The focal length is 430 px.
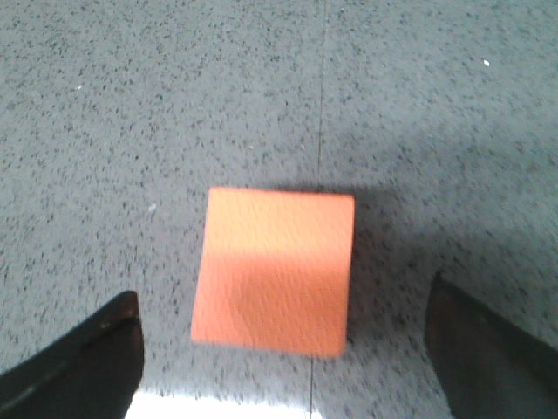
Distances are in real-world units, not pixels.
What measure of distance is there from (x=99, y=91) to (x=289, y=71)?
0.119 m

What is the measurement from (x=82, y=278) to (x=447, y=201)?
8.01 inches

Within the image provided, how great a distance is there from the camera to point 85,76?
0.274m

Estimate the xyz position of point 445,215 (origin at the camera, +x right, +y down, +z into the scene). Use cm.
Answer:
(8.8, 0.8, 22.4)

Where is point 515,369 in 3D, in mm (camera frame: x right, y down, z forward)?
(42, 30, 76)

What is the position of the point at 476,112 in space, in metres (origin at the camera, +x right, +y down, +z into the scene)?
(0.109, -0.047, 0.236)

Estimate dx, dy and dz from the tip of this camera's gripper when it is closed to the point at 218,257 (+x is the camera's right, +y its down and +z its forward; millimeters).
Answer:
(-26, -8, 57)

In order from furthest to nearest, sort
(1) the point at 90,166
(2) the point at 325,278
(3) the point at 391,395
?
(1) the point at 90,166 → (3) the point at 391,395 → (2) the point at 325,278

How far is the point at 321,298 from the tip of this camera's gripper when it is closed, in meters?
0.049

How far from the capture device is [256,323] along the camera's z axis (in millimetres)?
164

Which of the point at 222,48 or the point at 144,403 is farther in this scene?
the point at 222,48

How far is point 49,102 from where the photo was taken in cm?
27.3

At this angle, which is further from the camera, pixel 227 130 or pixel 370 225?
pixel 227 130

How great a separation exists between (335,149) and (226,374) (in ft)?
0.434

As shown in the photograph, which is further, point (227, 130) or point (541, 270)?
point (227, 130)

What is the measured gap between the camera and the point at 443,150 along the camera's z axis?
23.3 cm

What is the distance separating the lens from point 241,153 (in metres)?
0.248

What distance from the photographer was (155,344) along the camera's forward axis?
22.8cm

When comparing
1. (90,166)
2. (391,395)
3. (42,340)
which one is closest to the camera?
(391,395)

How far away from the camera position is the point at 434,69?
0.245m

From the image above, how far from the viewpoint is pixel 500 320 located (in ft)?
0.297

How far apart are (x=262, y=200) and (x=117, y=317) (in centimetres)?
8.8

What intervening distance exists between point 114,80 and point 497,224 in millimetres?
236

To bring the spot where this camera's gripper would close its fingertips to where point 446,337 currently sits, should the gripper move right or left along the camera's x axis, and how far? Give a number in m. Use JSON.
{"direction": "right", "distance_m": 0.038}

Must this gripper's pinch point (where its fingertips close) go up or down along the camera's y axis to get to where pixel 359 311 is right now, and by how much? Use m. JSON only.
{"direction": "down", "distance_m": 0.025}

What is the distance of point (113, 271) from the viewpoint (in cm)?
24.1
